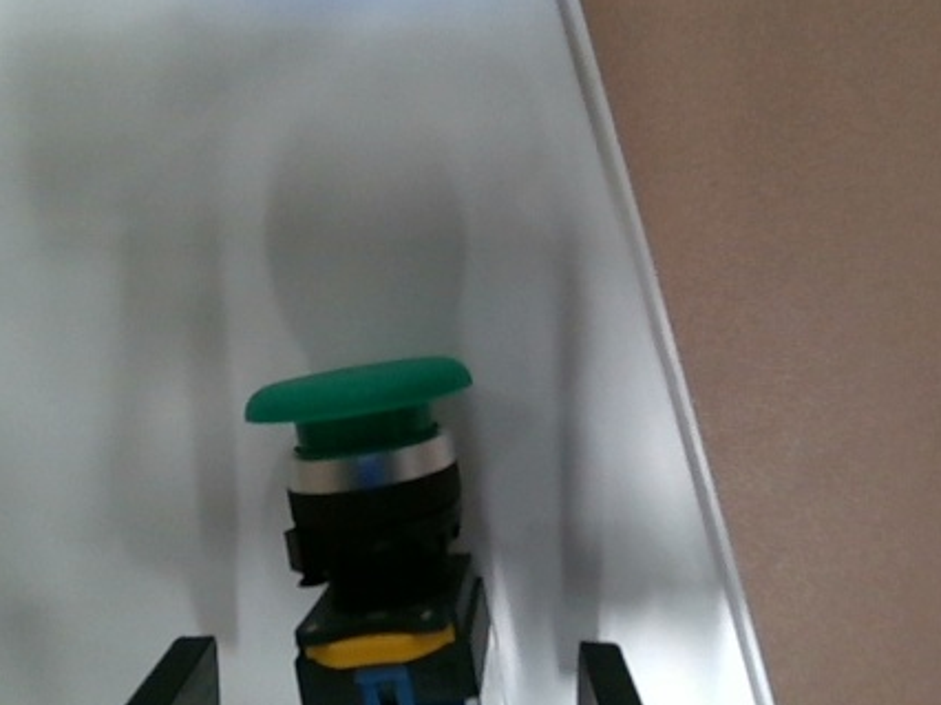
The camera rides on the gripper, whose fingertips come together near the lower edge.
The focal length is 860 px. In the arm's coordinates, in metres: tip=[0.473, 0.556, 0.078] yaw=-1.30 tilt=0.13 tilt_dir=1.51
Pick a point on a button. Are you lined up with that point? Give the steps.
Button: pixel (372, 577)
Going straight down, the gripper lands at: (404, 681)
Offset right in the picture ~ -0.002 m
Offset up in the picture ~ 0.027 m
Picture right, in the arm's axes = (cos(yaw), sin(yaw)) = (cos(-1.30), sin(-1.30)) = (0.267, -0.964)
Picture up, in the arm's axes = (-sin(yaw), cos(yaw)) = (0.964, 0.267)
Move = offset right * picture right + offset up * picture up = -0.002 * (0.267, -0.964) + 0.027 * (0.964, 0.267) = (0.025, 0.009) m
Goal = tip + move = (0.473, 0.556) + (0.025, 0.009) = (0.498, 0.565) m
Length of the move = sqrt(0.025**2 + 0.009**2) = 0.027 m
Lined up (within 0.02 m)? 0.027 >= 0.02, so no
